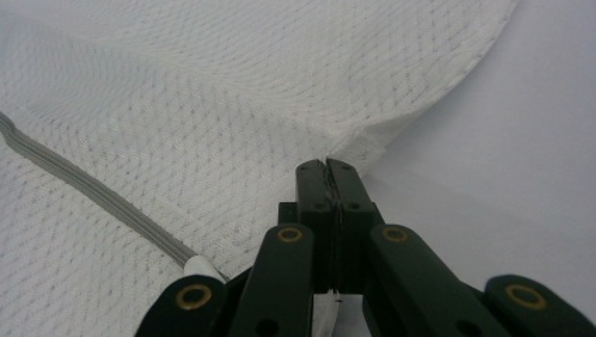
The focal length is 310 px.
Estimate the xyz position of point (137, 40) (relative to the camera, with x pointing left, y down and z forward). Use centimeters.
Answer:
(10.0, -8.0, 18.9)

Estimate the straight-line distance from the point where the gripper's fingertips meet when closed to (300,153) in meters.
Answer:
0.015

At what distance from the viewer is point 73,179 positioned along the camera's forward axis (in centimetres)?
15.8

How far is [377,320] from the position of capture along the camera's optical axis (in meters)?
0.067

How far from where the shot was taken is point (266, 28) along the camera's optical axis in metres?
0.168

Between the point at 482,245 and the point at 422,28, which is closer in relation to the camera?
the point at 482,245

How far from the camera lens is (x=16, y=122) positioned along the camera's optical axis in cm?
18.4

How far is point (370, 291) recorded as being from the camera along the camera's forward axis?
0.233ft

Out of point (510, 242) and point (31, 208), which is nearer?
point (510, 242)

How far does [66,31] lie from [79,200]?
131mm

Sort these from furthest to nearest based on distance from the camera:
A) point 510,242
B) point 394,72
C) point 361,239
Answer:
point 394,72 > point 510,242 > point 361,239

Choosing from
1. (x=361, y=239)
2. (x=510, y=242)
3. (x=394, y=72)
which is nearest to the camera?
(x=361, y=239)

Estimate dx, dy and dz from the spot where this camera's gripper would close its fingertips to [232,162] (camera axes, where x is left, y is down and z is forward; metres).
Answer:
(0.036, -0.009, 0.016)

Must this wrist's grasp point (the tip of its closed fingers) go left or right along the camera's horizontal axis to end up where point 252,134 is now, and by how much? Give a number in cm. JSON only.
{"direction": "left", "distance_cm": 2.8}

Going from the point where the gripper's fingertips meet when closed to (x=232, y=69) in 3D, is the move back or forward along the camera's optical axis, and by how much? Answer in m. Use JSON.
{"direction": "forward", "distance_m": 0.050}

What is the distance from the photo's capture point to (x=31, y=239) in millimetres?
145

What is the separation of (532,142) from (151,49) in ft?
0.650

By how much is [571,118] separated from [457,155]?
0.141 ft

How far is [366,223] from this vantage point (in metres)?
0.075

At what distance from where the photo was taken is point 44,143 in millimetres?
172

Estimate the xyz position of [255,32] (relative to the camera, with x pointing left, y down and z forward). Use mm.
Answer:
(23, -75, 169)

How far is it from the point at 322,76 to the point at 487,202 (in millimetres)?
89

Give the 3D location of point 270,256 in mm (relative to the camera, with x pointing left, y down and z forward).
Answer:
(6, 19, 64)

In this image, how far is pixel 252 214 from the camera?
0.373ft

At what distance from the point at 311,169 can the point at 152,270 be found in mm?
71

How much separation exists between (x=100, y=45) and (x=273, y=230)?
0.605 feet
